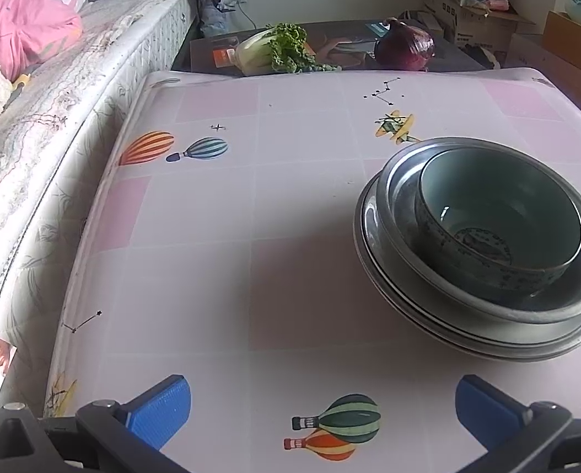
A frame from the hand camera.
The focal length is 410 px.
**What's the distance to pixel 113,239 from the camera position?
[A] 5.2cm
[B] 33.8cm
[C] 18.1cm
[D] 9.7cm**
[B] 33.8cm

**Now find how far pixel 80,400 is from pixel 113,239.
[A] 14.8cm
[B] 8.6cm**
[A] 14.8cm

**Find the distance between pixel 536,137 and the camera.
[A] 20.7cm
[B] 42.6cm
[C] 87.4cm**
[B] 42.6cm

